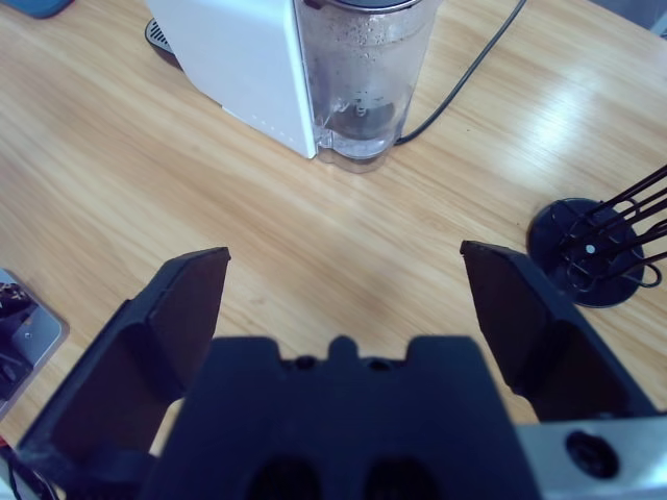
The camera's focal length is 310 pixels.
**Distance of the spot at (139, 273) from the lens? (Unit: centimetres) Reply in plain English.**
The depth of the spot at (139, 273) is 29.8 centimetres.

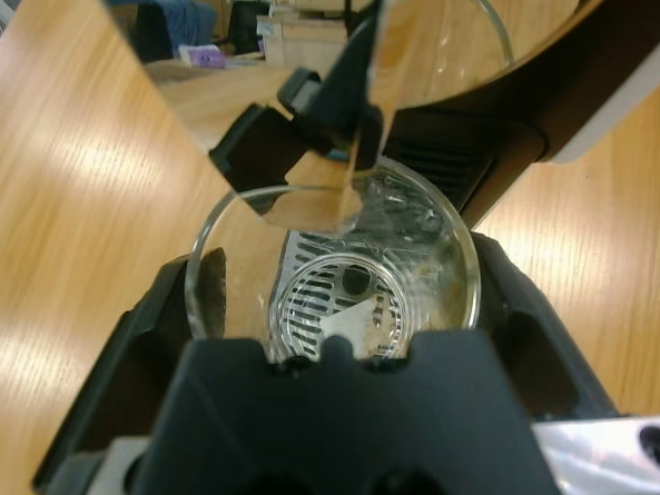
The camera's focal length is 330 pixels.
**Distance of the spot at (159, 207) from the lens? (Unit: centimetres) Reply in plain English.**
The depth of the spot at (159, 207) is 22.2 centimetres.

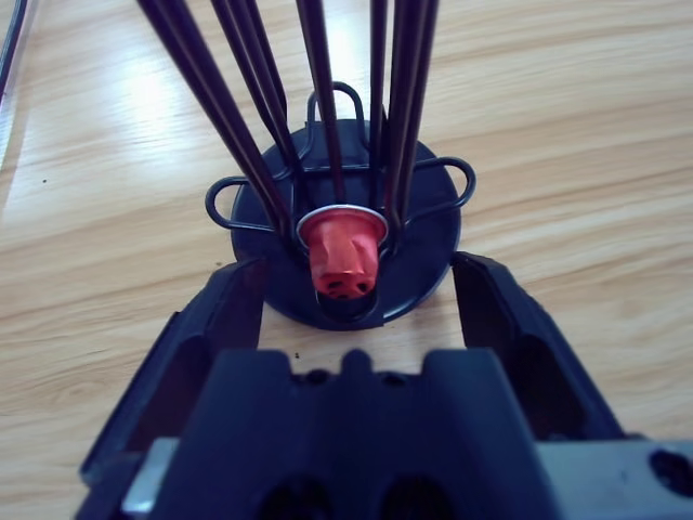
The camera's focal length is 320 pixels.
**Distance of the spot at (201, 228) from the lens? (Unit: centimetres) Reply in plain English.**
The depth of the spot at (201, 228) is 16.5 centimetres.

